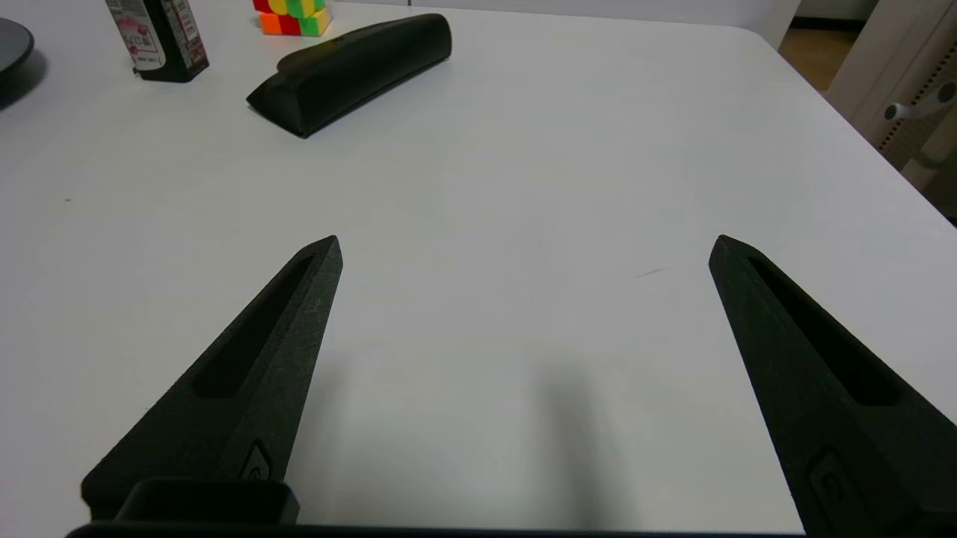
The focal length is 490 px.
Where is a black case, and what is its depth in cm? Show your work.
Position in the image: (351, 72)
Edges: (334, 38), (369, 100)
Span in pixels = √((369 - 334)² + (100 - 38)²) = 71 px
Physical span ≈ 5.0 cm
Depth = focal length · physical span / span in pixels = 490 · 5.0 / 71 = 34.5 cm
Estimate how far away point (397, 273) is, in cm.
24.1
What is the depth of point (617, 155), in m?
0.343
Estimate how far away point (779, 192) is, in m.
0.320
